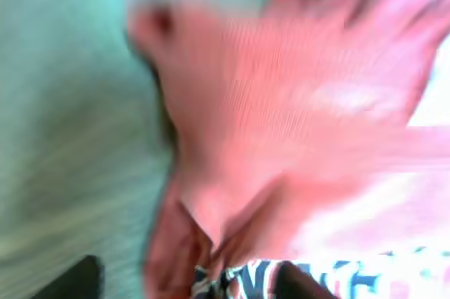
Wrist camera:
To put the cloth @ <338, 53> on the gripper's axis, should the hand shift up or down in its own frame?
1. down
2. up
2

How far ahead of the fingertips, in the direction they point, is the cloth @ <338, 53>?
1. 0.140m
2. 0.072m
2

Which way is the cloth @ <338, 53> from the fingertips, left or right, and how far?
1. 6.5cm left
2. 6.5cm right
2

